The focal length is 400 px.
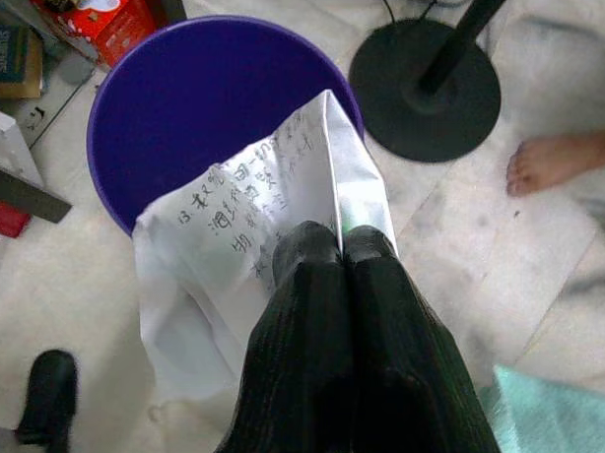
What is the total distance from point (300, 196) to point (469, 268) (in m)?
0.686

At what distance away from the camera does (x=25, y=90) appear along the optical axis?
2.175 feet

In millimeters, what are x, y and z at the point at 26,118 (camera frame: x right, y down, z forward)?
(-480, -187, 686)

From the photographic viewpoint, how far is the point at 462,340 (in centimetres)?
71.0

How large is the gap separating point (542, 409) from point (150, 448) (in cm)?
56.4

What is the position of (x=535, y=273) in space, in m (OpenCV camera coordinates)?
(0.441, 0.089, 0.749)

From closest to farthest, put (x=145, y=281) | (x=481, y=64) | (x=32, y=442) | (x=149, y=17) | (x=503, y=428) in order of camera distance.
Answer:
(x=145, y=281) < (x=503, y=428) < (x=32, y=442) < (x=149, y=17) < (x=481, y=64)

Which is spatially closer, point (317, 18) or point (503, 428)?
point (503, 428)

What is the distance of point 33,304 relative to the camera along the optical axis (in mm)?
646

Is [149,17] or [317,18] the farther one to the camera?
[317,18]

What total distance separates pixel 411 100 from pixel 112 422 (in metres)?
0.758

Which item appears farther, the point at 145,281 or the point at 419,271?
the point at 419,271

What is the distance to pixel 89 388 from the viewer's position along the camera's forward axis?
0.631 metres

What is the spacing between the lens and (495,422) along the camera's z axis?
1.046 ft

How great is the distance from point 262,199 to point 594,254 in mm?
860

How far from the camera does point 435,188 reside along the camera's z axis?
2.475ft

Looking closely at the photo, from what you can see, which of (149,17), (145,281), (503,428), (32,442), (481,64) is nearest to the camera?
(145,281)

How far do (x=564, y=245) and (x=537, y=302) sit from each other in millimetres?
128

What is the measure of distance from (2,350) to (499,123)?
978 millimetres

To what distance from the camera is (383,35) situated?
0.775 meters

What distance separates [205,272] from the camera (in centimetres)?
14.0

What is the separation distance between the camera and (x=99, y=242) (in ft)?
2.205

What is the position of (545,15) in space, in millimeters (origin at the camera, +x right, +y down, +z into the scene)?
(528, -460, 859)
